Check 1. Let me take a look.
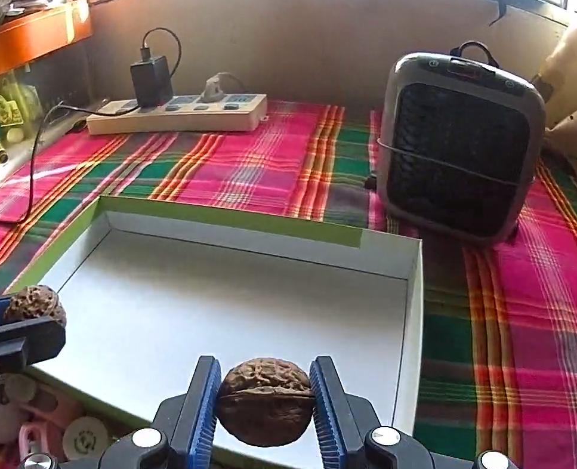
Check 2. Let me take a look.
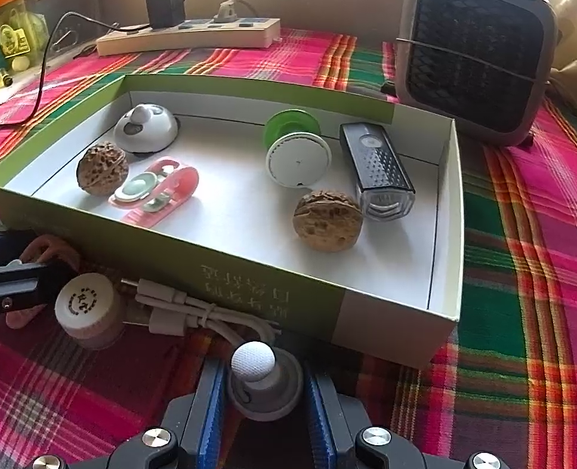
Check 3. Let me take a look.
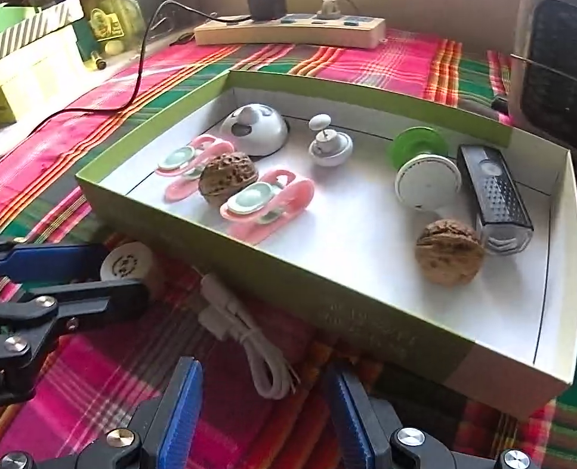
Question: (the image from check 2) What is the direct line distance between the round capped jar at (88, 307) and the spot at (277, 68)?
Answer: about 11.7 inches

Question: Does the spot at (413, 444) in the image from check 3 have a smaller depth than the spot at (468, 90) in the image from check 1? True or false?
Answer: true

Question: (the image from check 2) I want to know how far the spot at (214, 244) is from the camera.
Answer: about 6.5 inches

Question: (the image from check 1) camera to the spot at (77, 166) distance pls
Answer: about 15.1 inches

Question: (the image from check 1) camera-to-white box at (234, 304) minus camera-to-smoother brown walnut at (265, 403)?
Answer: about 4.8 inches

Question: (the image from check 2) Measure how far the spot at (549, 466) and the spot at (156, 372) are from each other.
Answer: about 6.3 inches

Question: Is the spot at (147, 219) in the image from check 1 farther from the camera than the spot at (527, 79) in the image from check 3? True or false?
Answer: true

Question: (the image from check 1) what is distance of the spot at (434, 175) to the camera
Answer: about 9.5 inches

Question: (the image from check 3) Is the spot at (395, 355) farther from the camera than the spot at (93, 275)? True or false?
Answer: false

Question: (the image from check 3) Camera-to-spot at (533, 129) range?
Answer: about 8.4 inches

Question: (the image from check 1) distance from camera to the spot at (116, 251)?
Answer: about 10.1 inches

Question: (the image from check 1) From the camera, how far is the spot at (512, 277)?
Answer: about 9.3 inches

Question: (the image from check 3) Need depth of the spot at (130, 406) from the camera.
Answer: about 4.8 inches

